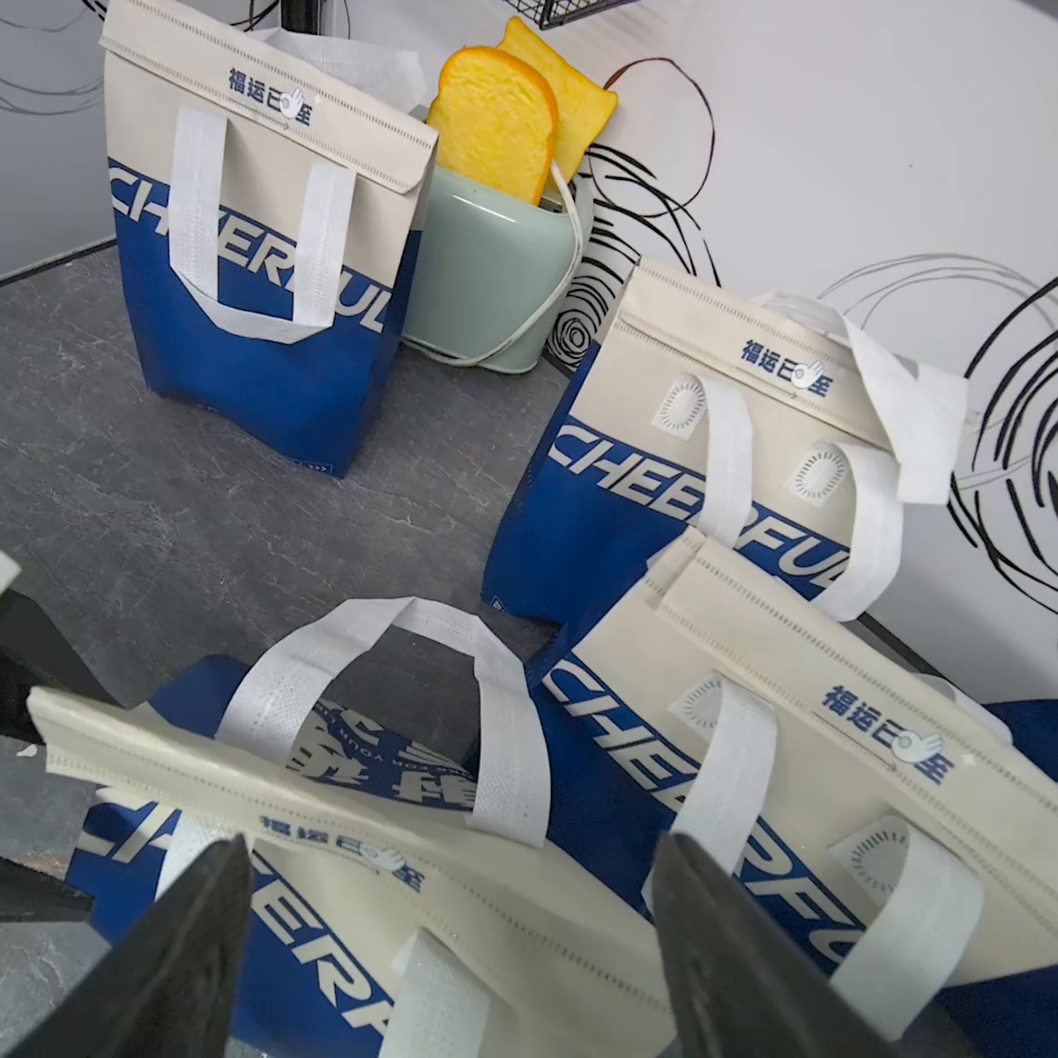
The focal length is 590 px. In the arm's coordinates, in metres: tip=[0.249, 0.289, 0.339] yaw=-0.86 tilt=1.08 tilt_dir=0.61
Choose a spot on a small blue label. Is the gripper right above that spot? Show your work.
Small blue label: pixel (271, 95)
Spot straight below the gripper: (386, 912)
Gap right in the picture ≈ -0.100 m
Gap up in the picture ≈ 0.374 m
Picture right, in the arm's axes = (cos(yaw), sin(yaw)) = (cos(-0.86), sin(-0.86)) = (0.652, -0.758)
Picture up, in the arm's axes = (-sin(yaw), cos(yaw)) = (0.758, 0.652)
Move = gap right × picture right + gap up × picture up = -0.100 × (0.652, -0.758) + 0.374 × (0.758, 0.652) = (0.218, 0.320) m
Goal = tip + move = (0.249, 0.289) + (0.218, 0.320) = (0.467, 0.609) m
Distance to move = √(0.218² + 0.320²) = 0.387 m
Lined up (within 0.02 m)? 0.387 ≥ 0.02, so no
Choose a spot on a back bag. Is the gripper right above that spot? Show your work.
Back bag: pixel (633, 499)
Spot straight below the gripper: (386, 912)
Gap right in the picture ≈ 0.144 m
Gap up in the picture ≈ 0.212 m
Picture right, in the arm's axes = (cos(yaw), sin(yaw)) = (cos(-0.86), sin(-0.86)) = (0.652, -0.758)
Picture up, in the arm's axes = (-sin(yaw), cos(yaw)) = (0.758, 0.652)
Move = gap right × picture right + gap up × picture up = 0.144 × (0.652, -0.758) + 0.212 × (0.758, 0.652) = (0.255, 0.029) m
Goal = tip + move = (0.249, 0.289) + (0.255, 0.029) = (0.504, 0.318) m
Distance to move = √(0.255² + 0.029²) = 0.257 m
Lined up (within 0.02 m)? 0.257 ≥ 0.02, so no
